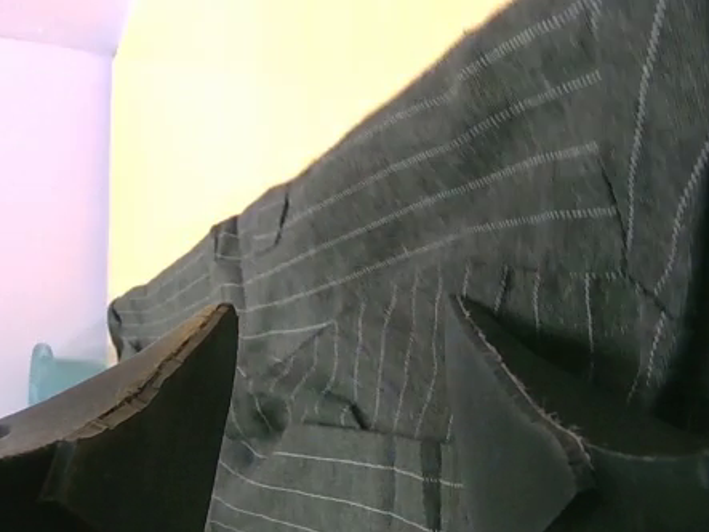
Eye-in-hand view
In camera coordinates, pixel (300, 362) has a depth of 23.7 cm.
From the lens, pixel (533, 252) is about 13.8 cm away.
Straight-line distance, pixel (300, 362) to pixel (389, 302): 6.2 cm.
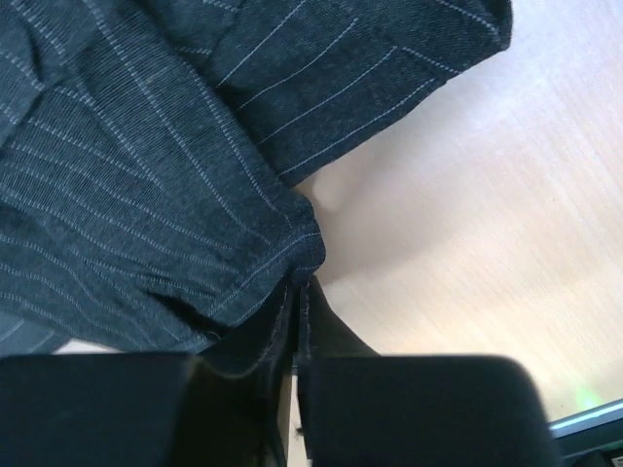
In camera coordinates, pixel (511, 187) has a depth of 12.4 cm.
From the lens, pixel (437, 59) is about 9.0 cm away.
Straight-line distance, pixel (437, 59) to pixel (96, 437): 9.6 cm.
